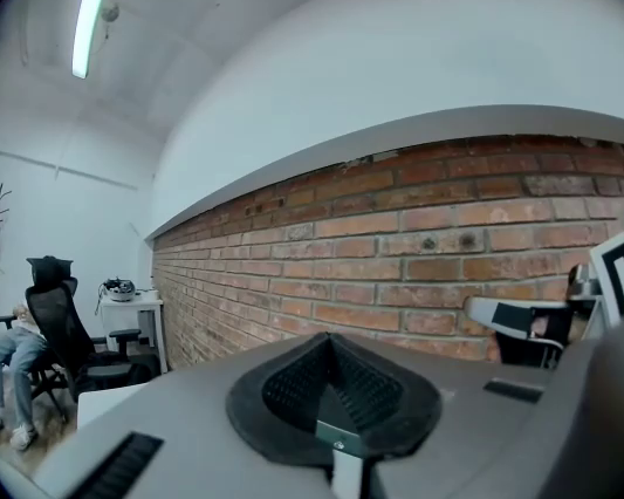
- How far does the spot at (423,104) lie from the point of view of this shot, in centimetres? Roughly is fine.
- The camera is 24 cm from the spot at (423,104).
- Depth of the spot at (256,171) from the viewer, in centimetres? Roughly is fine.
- 50 cm from the camera.
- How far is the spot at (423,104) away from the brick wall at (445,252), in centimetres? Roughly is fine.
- Best guess: 31 cm.
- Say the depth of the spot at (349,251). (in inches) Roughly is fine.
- The depth is 18 in.
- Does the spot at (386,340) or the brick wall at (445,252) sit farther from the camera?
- That's the spot at (386,340).
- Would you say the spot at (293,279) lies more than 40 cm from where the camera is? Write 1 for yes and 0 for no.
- 1
